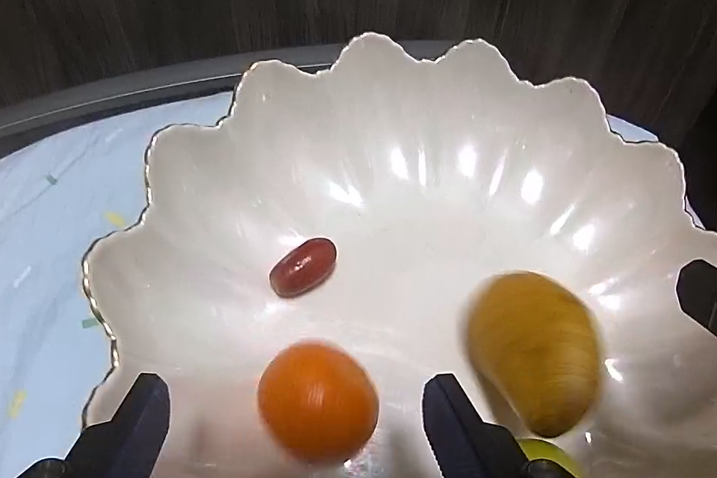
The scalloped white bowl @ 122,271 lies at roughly 16.3 centimetres from the camera.
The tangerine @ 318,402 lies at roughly 14.9 centimetres from the camera.
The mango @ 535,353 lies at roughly 15.5 centimetres from the camera.
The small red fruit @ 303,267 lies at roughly 20.3 centimetres from the camera.
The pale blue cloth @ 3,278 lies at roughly 22.7 centimetres from the camera.
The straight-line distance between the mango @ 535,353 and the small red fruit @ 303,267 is 10.5 centimetres.
